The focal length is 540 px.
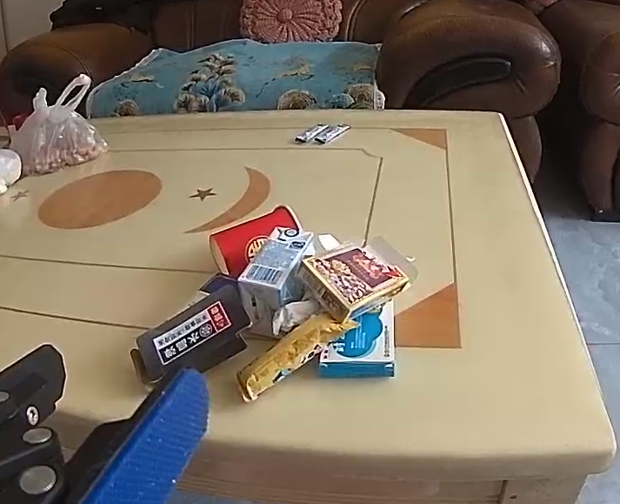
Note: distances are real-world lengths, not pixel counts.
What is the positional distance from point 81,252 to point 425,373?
459 millimetres

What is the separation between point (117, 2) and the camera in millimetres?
1823

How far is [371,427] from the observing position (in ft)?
1.27

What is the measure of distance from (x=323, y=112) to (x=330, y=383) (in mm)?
708

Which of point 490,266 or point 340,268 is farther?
point 490,266

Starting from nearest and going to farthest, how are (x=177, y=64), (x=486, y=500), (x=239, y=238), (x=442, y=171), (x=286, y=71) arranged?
(x=486, y=500) < (x=239, y=238) < (x=442, y=171) < (x=286, y=71) < (x=177, y=64)

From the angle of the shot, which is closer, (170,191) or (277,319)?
(277,319)

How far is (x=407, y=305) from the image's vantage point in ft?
1.67

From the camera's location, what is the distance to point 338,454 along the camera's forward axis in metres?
0.38

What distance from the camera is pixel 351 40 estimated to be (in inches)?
69.91

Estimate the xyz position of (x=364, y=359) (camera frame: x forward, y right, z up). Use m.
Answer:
(0.423, 0.042, -0.087)

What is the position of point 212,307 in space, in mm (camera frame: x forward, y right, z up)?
(448, -83, -47)

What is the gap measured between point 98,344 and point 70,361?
1.40 inches

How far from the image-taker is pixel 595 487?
29.33 inches

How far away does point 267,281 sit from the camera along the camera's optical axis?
449 millimetres

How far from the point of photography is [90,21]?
1.81 metres

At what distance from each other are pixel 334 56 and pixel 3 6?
2.22m

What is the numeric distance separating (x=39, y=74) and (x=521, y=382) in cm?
178.8

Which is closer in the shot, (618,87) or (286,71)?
(618,87)

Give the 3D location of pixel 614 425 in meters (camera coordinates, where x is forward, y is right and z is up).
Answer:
(0.843, 0.550, -0.337)

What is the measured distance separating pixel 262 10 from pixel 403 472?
1.72 metres

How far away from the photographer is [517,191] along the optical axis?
0.69m

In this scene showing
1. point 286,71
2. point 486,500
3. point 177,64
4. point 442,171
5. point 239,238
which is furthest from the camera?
point 177,64
